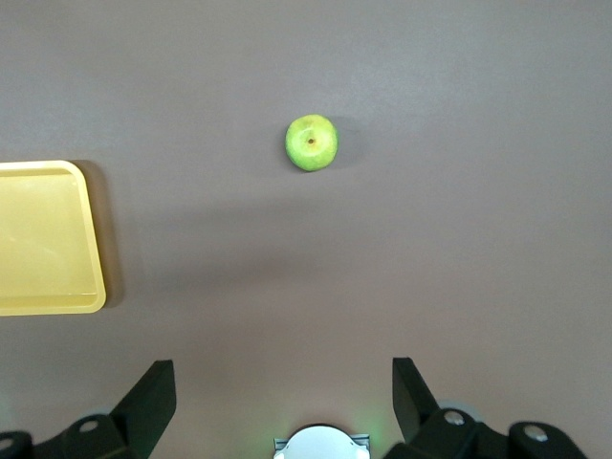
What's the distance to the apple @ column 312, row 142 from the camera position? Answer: 52.4 centimeters
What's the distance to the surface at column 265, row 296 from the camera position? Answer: 65.5 centimeters
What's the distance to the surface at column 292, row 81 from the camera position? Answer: 56.6 centimeters
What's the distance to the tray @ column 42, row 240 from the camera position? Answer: 64.0 centimeters
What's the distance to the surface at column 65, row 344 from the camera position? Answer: 69.4 centimeters
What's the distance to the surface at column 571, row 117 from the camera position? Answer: 56.3 centimeters
